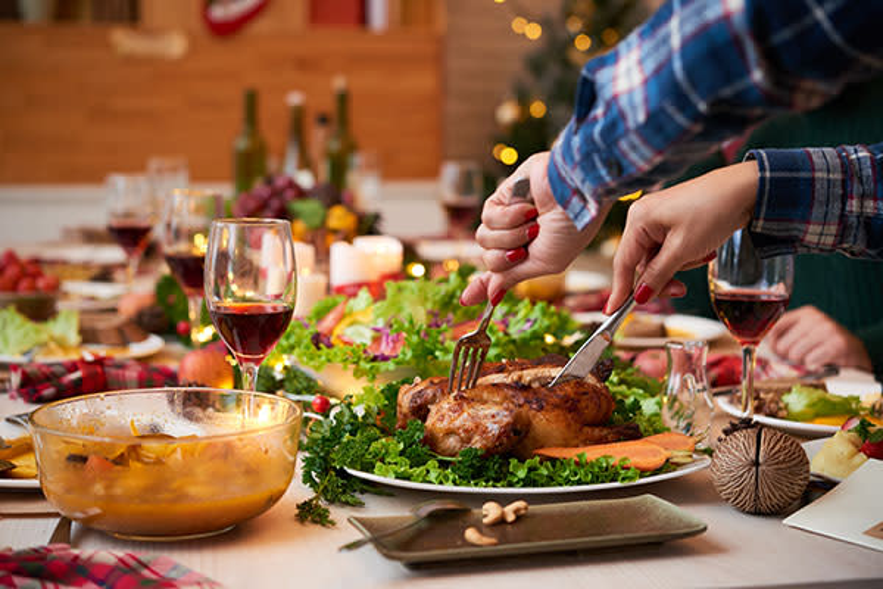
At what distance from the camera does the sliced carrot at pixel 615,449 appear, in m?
1.49 m
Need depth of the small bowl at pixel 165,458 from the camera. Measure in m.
1.33 m
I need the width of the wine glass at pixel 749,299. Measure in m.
0.08 m
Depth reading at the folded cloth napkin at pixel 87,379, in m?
1.83 m
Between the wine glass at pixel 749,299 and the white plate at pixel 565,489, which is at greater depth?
The wine glass
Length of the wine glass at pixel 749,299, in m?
0.19 m
